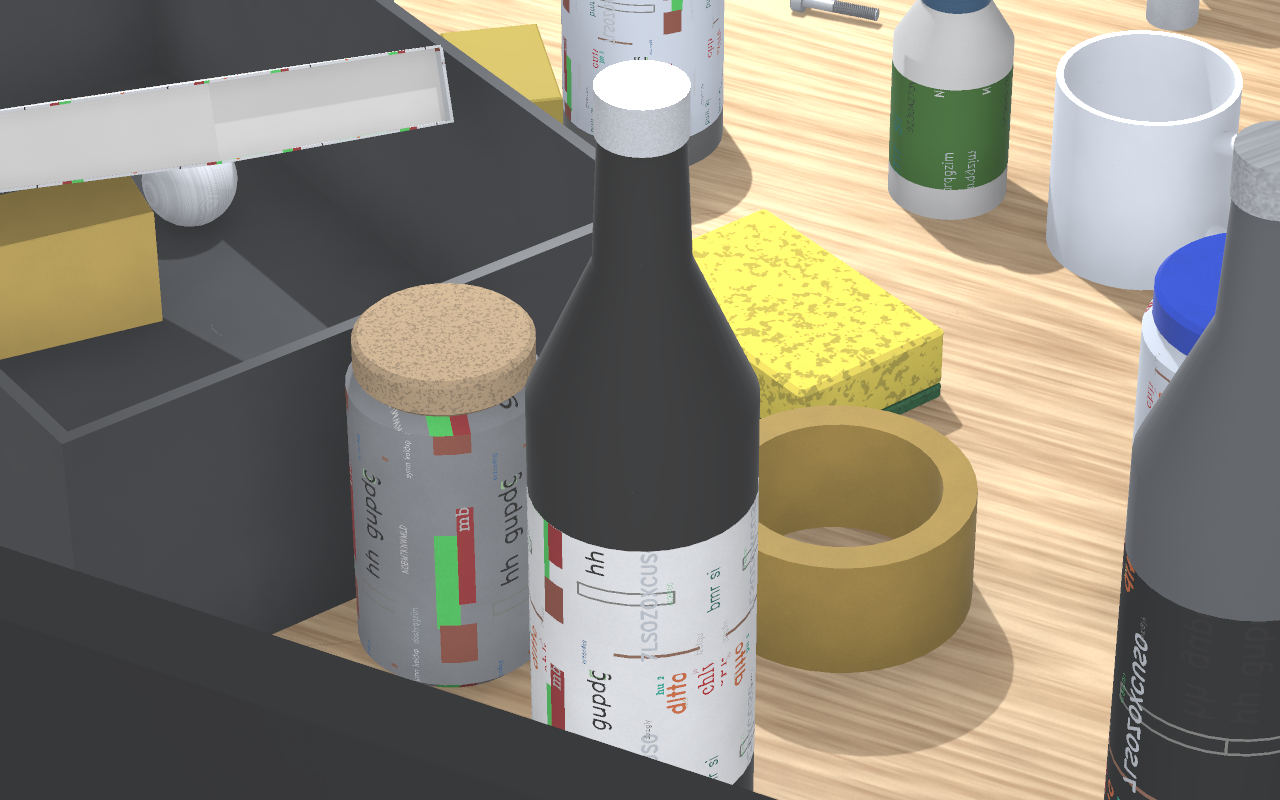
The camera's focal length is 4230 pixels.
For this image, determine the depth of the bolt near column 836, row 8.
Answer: 1.92 metres.
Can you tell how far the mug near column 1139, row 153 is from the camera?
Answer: 1.71 metres.
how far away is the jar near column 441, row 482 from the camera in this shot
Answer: 1.47 metres.
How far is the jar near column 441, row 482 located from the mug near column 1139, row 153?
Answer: 0.38 metres.
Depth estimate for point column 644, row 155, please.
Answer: 1.29 metres.
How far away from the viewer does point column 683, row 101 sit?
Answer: 1.29 metres.
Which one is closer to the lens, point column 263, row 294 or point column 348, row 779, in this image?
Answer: Point column 348, row 779.
